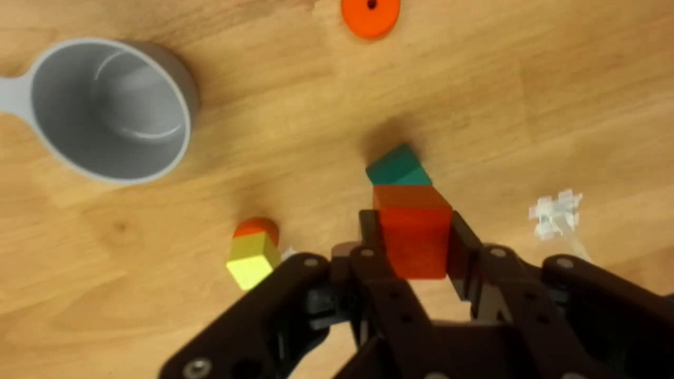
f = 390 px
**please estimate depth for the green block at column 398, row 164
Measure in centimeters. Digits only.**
28

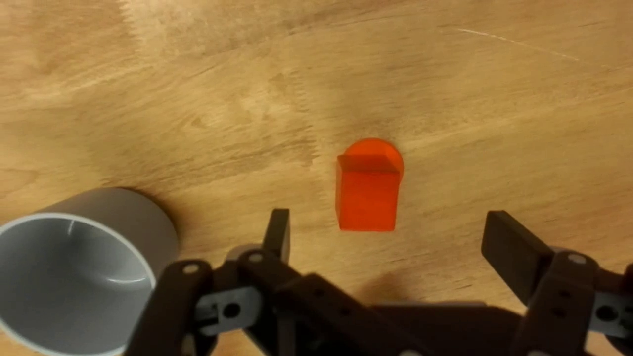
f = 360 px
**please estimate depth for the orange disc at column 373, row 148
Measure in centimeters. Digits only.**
21

